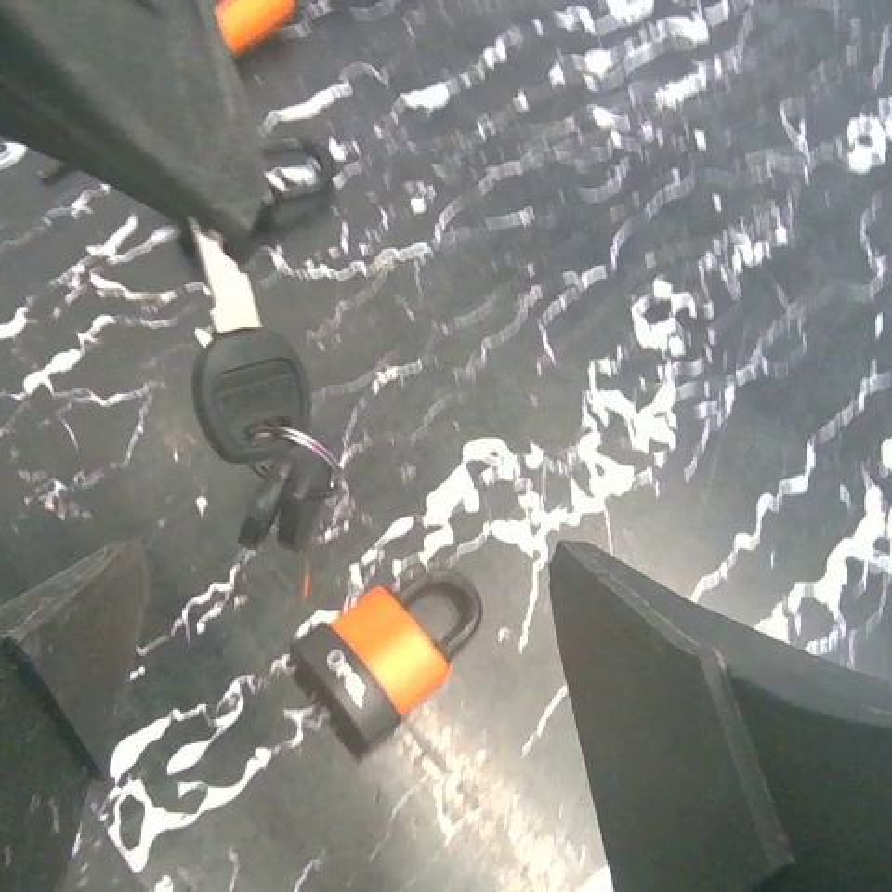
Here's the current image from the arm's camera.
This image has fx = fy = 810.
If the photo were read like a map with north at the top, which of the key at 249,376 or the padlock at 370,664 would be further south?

the padlock

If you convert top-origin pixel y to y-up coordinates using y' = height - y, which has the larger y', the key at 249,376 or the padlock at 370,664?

the key

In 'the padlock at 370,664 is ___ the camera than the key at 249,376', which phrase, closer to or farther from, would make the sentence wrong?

closer to

